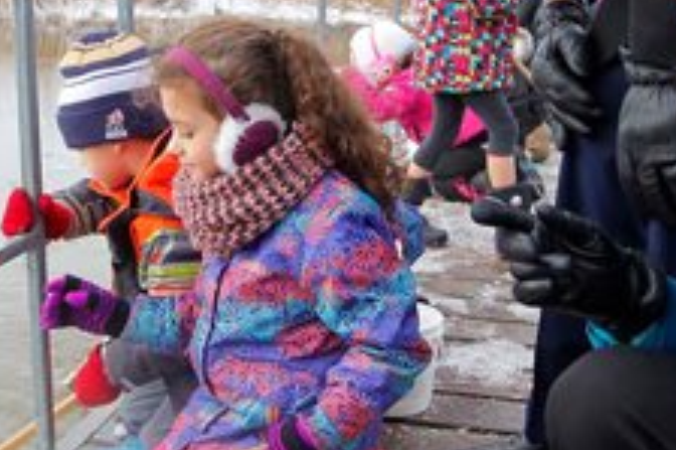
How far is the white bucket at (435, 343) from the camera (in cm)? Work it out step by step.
Opposite edges: (436, 306), (404, 419)
True span ≈ 25.9 cm
Apparent span = sqrt((436 - 404)^2 + (419 - 306)^2) = 117 px
Focal length ≈ 1110 px
Depth = focal length * true span / apparent span = 1110 * 25.9 / 117 = 245.7 cm
